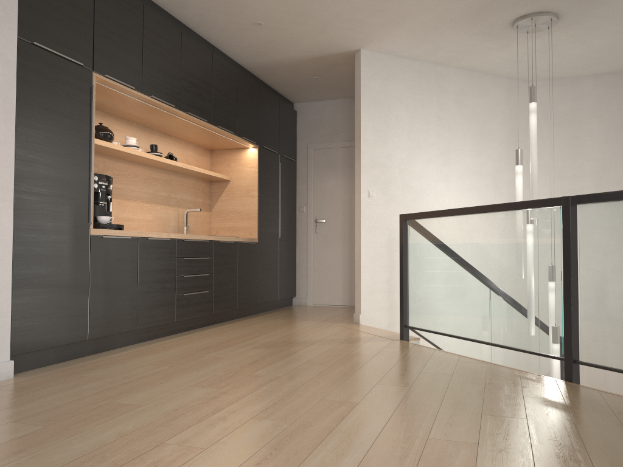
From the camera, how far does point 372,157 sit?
5.34m

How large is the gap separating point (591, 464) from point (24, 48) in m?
3.40

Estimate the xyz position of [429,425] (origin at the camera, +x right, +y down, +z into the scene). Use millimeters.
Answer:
(472, 769, 2161)

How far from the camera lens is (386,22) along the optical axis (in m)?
4.71

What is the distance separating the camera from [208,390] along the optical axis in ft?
8.84

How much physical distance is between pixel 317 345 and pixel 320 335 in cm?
44

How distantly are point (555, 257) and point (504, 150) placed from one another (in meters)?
3.37

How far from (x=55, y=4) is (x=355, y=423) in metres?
3.00

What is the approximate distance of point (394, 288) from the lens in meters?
5.40

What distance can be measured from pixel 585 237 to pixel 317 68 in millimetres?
3790

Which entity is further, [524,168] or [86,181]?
[524,168]

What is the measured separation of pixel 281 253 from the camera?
263 inches

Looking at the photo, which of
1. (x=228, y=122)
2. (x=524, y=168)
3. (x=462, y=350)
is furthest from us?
(x=524, y=168)

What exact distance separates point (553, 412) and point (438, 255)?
1.71 metres

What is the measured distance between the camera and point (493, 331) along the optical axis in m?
3.43

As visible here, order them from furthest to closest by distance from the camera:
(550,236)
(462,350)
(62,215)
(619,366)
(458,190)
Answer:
1. (458,190)
2. (462,350)
3. (62,215)
4. (550,236)
5. (619,366)

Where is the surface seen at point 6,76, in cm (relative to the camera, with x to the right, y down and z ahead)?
(-167, -86, 296)

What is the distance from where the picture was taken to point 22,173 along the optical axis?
121 inches

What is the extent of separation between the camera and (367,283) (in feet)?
17.3

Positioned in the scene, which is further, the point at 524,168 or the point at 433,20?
the point at 524,168

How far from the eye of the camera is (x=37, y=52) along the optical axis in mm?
3166

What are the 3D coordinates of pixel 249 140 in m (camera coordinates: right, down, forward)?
(-0.67, -1.01, 5.82)
